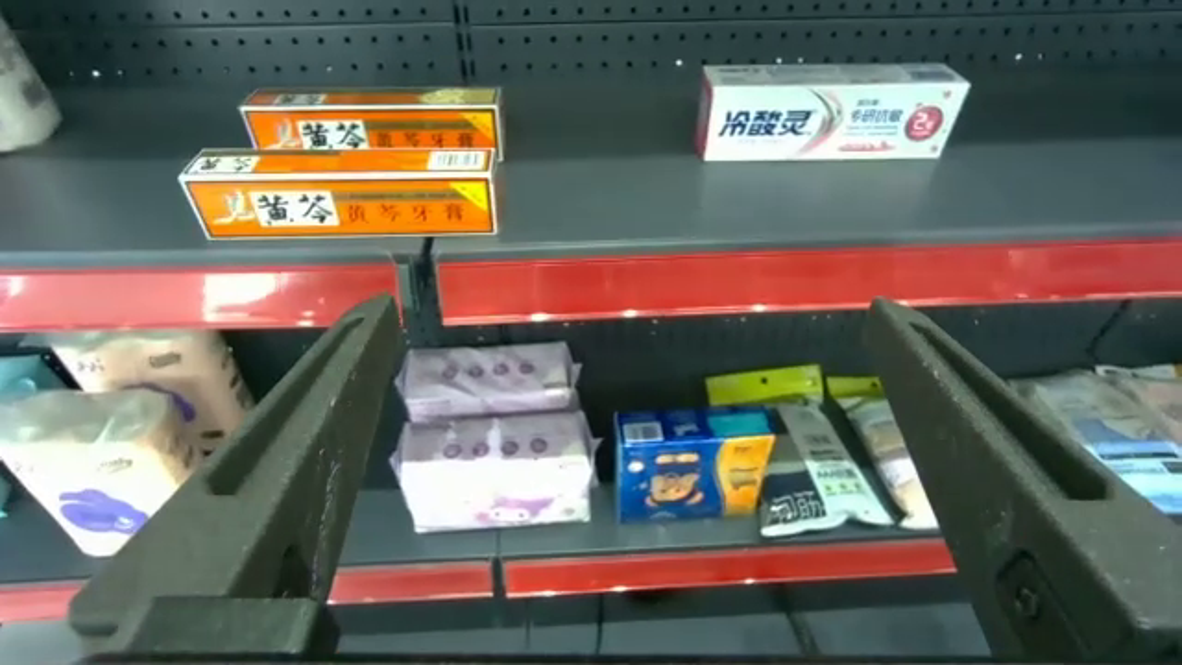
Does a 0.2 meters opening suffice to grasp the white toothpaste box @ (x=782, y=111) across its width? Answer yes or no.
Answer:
yes
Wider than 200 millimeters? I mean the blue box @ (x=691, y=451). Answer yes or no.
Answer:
no
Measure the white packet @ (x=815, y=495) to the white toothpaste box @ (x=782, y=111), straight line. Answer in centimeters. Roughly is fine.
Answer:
approximately 44 centimeters
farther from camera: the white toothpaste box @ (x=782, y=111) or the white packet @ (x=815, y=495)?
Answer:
the white packet
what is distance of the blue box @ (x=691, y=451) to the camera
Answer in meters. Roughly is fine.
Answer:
approximately 0.62 meters
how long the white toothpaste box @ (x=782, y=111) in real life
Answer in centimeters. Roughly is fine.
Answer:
approximately 19 centimeters
